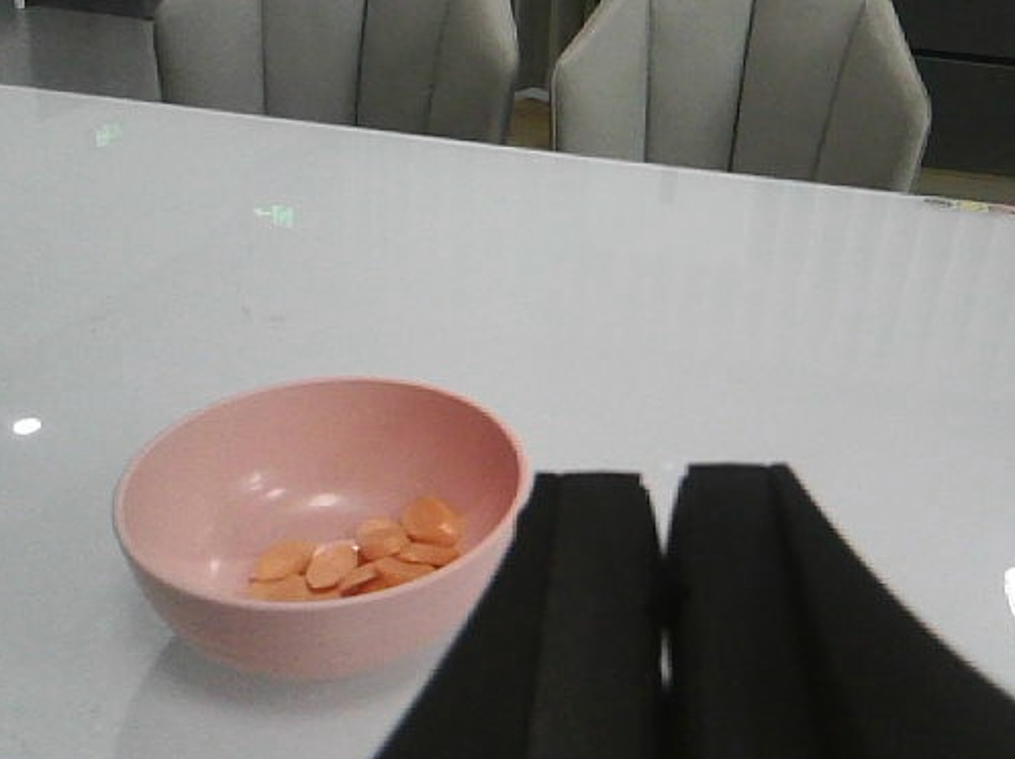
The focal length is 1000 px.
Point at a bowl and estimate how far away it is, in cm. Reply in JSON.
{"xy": [307, 458], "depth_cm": 40.6}
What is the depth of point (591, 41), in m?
1.26
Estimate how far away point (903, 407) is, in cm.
55.2
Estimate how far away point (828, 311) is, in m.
0.66
